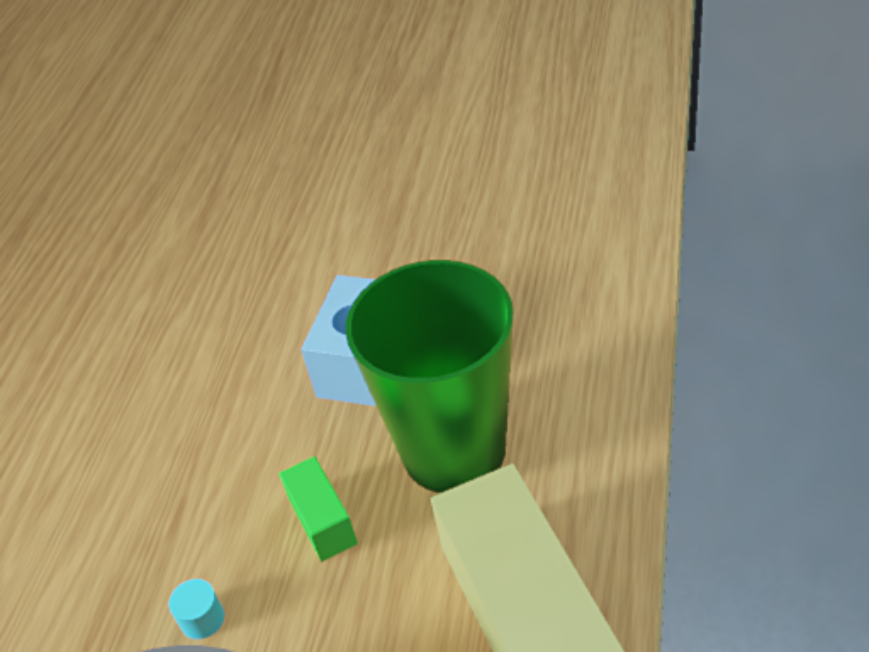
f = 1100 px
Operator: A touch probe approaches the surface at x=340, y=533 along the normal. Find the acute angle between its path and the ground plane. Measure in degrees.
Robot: 0 deg
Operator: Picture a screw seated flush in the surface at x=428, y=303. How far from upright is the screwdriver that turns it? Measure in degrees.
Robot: 83 deg
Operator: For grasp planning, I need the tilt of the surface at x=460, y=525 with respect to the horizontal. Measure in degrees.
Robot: 0 deg
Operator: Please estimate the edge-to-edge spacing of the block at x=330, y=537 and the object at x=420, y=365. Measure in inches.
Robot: 1.6 inches
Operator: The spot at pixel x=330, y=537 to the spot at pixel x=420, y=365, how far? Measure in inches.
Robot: 4.2 inches
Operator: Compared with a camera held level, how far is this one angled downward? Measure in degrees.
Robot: 46 deg
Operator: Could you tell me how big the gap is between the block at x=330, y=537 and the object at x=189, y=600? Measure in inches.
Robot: 2.2 inches
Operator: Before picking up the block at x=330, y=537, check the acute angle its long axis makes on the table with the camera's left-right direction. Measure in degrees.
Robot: 63 deg
